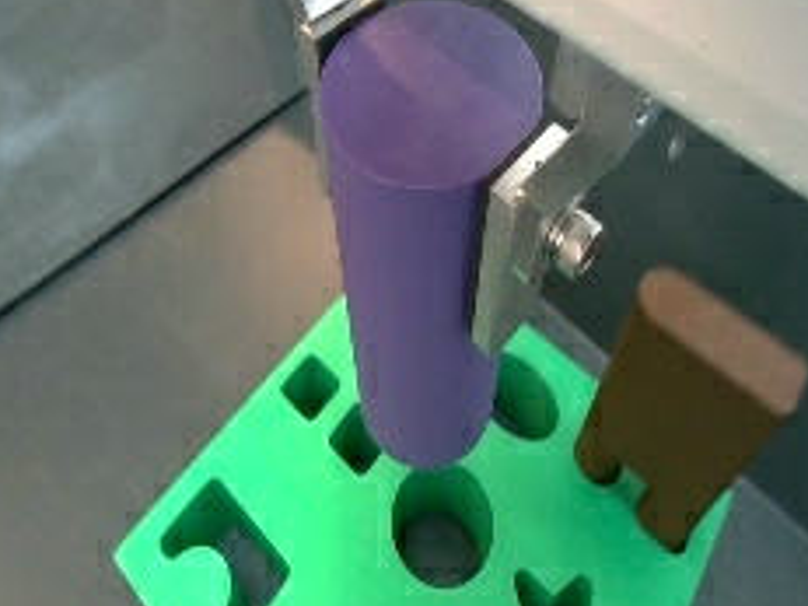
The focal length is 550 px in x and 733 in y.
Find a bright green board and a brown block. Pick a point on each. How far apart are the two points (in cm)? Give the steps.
Bright green board: at (571, 548), depth: about 27.4 cm
Brown block: at (690, 394), depth: about 21.7 cm
Difference in the image plane: about 6.9 cm
Depth difference = 27.4 - 21.7 = 5.7 cm
Straight-line distance = sqrt(difference in the image plane^2 + depth difference^2) = sqrt(6.9^2 + 5.7^2) = 8.9 cm
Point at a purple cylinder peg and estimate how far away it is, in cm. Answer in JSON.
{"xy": [421, 103], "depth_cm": 11.7}
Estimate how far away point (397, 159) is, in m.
0.11
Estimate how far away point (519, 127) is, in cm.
11.2
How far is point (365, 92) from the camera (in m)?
0.12
